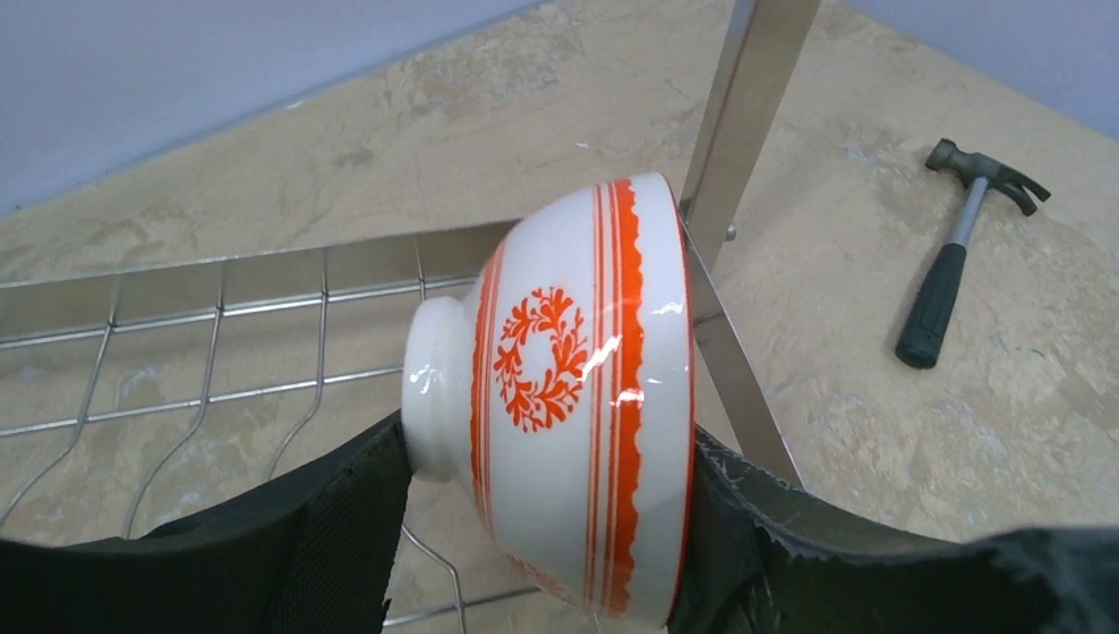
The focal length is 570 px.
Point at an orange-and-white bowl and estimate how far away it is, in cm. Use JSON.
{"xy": [549, 402], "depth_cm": 10.3}
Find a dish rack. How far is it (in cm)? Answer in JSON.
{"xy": [199, 370], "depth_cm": 25.3}
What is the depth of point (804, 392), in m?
0.259
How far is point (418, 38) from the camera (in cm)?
42.0
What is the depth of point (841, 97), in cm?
38.7
